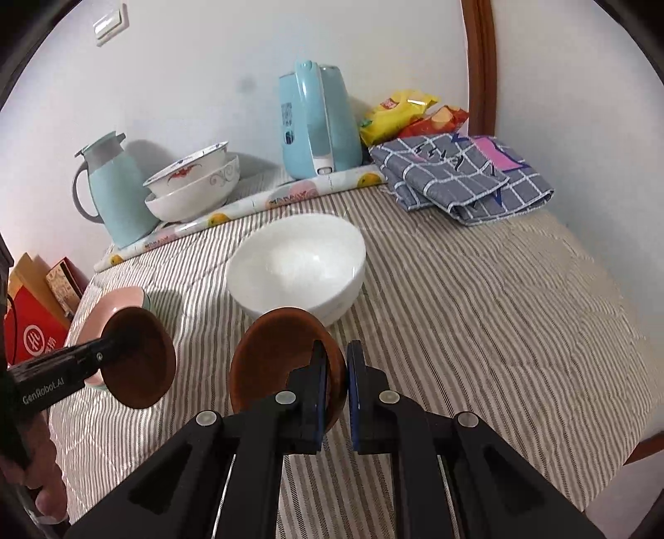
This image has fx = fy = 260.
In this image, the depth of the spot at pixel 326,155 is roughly 36.7 centimetres.
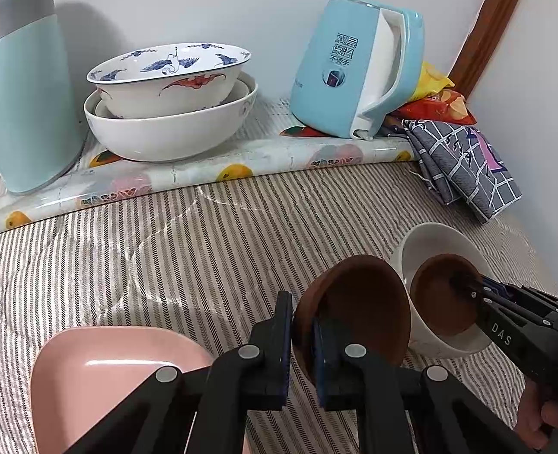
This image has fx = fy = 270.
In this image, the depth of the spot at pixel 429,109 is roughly 39.3 centimetres.
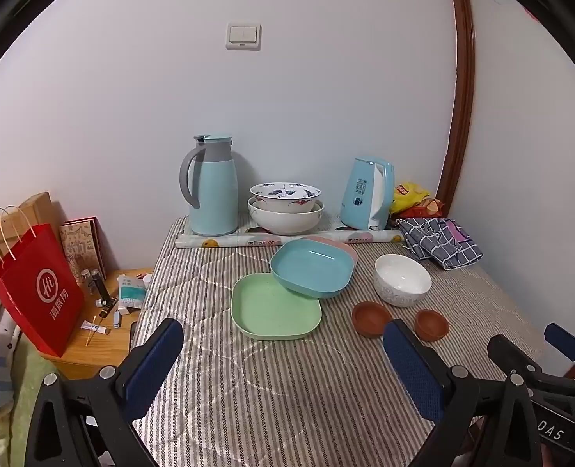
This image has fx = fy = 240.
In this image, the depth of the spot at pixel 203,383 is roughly 25.9 centimetres.
